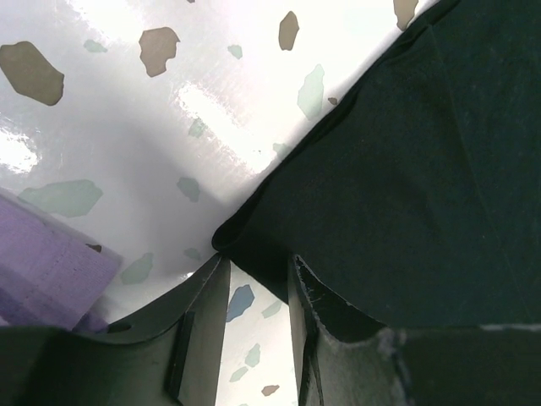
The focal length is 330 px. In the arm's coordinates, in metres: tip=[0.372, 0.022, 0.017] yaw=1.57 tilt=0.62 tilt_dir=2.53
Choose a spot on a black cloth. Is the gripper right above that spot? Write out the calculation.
Black cloth: at (407, 199)
Going straight down, the gripper lands at: (253, 254)
Error right in the image ≈ 0.089 m
Error up in the image ≈ 0.016 m
Image right, in the arm's axes = (cos(yaw), sin(yaw)) = (cos(1.57), sin(1.57)) = (0.001, 1.000)
Image up, in the arm's axes = (-sin(yaw), cos(yaw)) = (-1.000, 0.001)
Move = error right × image right + error up × image up = 0.089 × (0.001, 1.000) + 0.016 × (-1.000, 0.001) = (-0.016, 0.089) m
Goal = tip + move = (0.372, 0.022) + (-0.016, 0.089) = (0.356, 0.111) m
Length of the move = √((-0.016)² + 0.089²) = 0.090 m
Lined up (within 0.02 m)? 0.090 ≥ 0.02, so no
